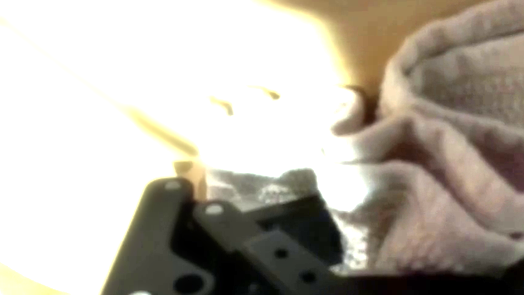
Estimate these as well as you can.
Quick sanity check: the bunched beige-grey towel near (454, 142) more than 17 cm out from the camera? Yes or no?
No
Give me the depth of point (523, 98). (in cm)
11.5
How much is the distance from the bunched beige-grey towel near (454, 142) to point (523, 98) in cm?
2.4
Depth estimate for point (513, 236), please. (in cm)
10.3
